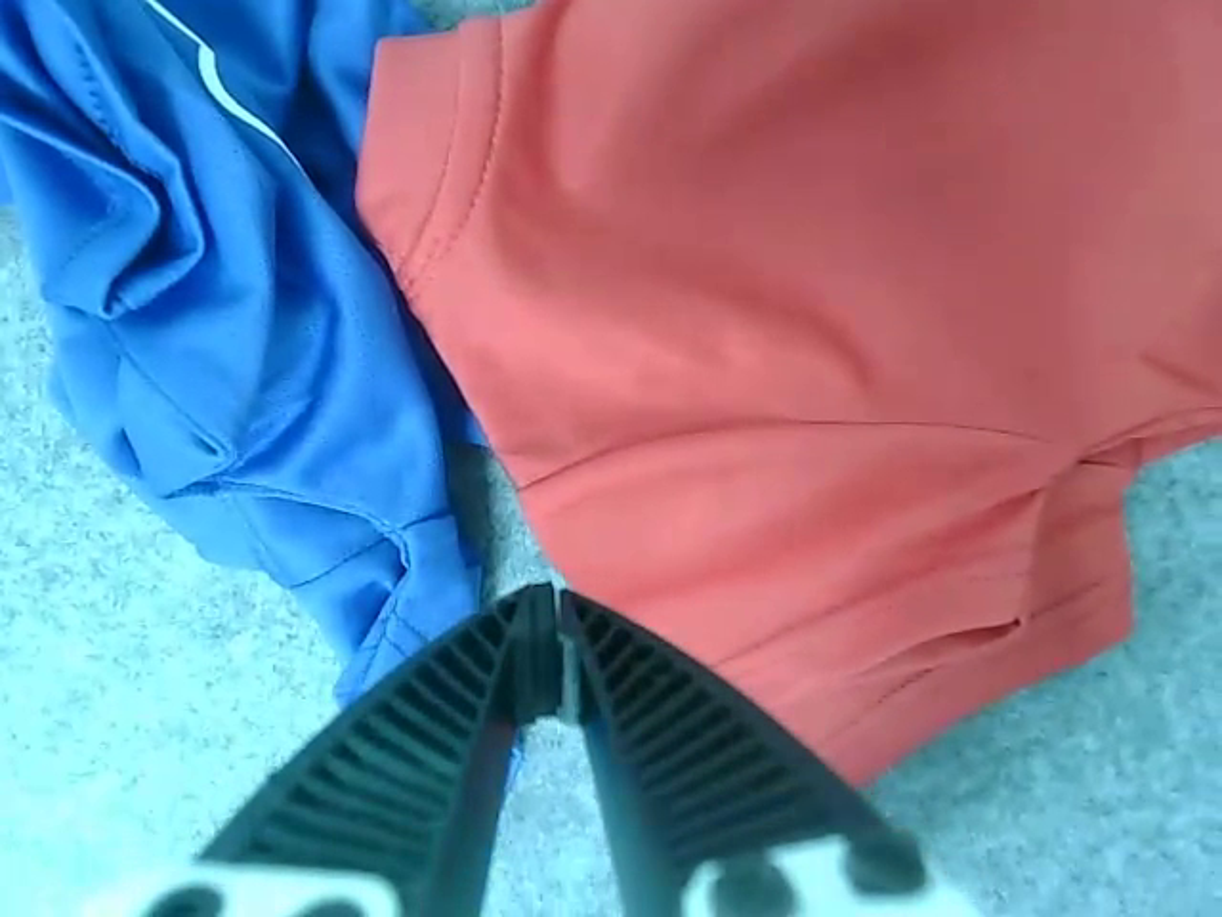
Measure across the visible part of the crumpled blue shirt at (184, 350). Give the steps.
Real span ≈ 7.6 cm
Edges: (50, 369), (407, 321)
Apparent span = √((407 − 50)² + (369 − 321)²) = 360 px
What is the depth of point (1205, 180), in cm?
20.0
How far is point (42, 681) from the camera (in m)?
0.255
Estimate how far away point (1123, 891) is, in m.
0.252
